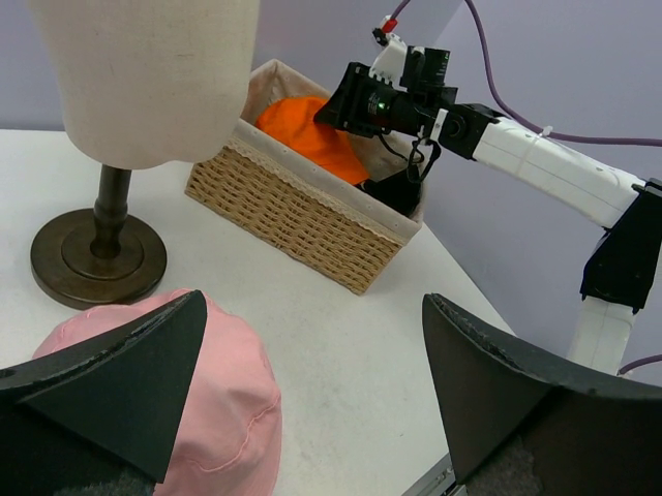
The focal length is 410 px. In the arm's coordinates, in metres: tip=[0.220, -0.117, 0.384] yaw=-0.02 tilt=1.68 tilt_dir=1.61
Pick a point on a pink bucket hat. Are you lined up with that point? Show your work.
Pink bucket hat: pixel (226, 454)
Going straight down, the gripper lands at: (213, 435)
Error right in the picture ≈ 0.012 m
Error up in the picture ≈ -0.005 m
Picture right, in the arm's axes = (cos(yaw), sin(yaw)) = (cos(-0.02), sin(-0.02)) = (1.000, -0.020)
Picture up, in the arm's axes = (-sin(yaw), cos(yaw)) = (0.020, 1.000)
Move = error right × picture right + error up × picture up = 0.012 × (1.000, -0.020) + (-0.005) × (0.020, 1.000) = (0.012, -0.005) m
New position = tip + move = (0.220, -0.117) + (0.012, -0.005) = (0.232, -0.122) m
Length of the move = √(0.012² + (-0.005)²) = 0.013 m
Lined up (within 0.02 m)? 0.013 < 0.02, so yes
